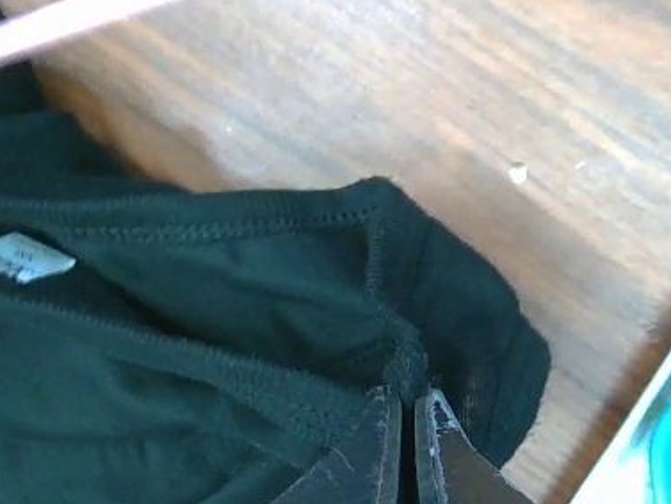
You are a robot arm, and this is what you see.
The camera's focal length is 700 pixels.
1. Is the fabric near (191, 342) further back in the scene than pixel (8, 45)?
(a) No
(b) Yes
a
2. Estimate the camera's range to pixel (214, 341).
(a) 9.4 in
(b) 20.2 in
a
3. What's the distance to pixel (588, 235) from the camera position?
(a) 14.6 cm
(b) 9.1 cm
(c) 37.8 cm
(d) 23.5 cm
d
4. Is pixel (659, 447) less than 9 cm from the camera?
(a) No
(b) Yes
a
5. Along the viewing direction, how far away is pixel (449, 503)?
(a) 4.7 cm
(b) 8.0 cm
b
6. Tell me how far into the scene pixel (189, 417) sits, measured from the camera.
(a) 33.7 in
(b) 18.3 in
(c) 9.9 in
c
